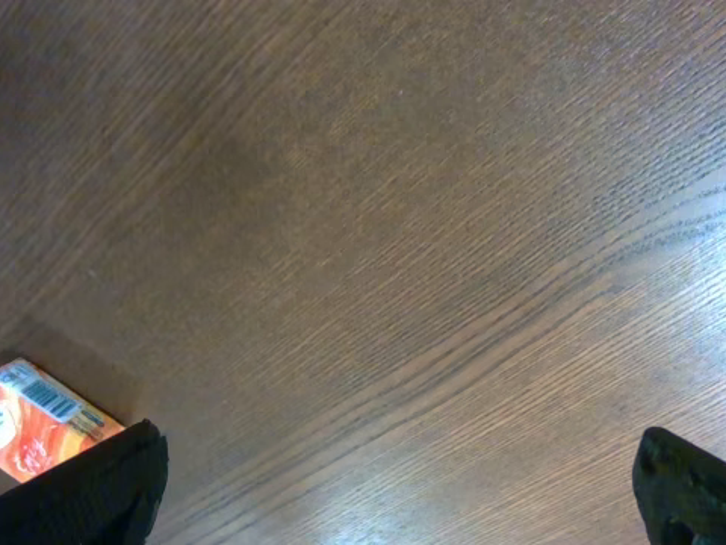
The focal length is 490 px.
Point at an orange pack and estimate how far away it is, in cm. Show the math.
Pixel: (31, 426)
Endpoints: (8, 473), (65, 388)
Apparent span = √((65 - 8)² + (473 - 388)²) = 102 px
True span ≈ 5.7 cm
Depth = focal length · true span / apparent span = 490 · 5.7 / 102 = 27.4 cm
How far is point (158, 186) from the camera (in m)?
0.24
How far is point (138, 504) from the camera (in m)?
0.09
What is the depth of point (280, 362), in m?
0.26
